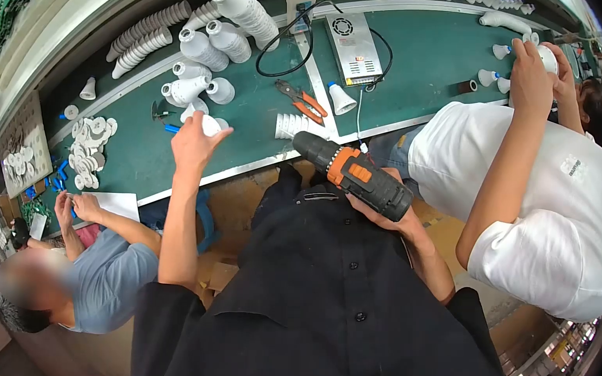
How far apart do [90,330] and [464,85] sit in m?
1.468

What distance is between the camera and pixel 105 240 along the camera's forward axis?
64.0cm

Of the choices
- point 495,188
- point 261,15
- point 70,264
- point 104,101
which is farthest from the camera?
point 104,101

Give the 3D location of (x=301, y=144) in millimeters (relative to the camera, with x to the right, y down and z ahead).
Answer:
(1, -62, 338)

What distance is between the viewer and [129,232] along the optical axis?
2.046ft

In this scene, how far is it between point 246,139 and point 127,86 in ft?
1.568

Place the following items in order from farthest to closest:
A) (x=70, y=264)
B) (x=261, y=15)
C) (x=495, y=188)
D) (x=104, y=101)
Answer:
(x=104, y=101) > (x=70, y=264) > (x=261, y=15) > (x=495, y=188)

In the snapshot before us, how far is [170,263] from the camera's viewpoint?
1.230 feet

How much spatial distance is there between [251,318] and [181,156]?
35.0cm

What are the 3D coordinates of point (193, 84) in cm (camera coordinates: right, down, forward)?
(-24.5, -24.6, 48.7)

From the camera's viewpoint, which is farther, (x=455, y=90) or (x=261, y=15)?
(x=455, y=90)

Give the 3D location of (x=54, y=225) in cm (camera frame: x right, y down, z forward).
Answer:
(-123.9, 19.4, 72.3)

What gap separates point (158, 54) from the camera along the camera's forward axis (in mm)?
586

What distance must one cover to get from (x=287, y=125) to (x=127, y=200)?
608 millimetres

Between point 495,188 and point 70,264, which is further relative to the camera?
point 70,264

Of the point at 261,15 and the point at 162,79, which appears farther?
the point at 162,79

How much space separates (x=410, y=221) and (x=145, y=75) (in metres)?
0.834

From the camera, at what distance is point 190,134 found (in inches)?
17.51

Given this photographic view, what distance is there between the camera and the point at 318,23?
0.595m

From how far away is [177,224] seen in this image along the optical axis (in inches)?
15.80

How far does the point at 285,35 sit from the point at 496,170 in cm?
63.2

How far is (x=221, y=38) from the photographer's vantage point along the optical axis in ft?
1.402

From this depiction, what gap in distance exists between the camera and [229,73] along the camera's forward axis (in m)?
0.631
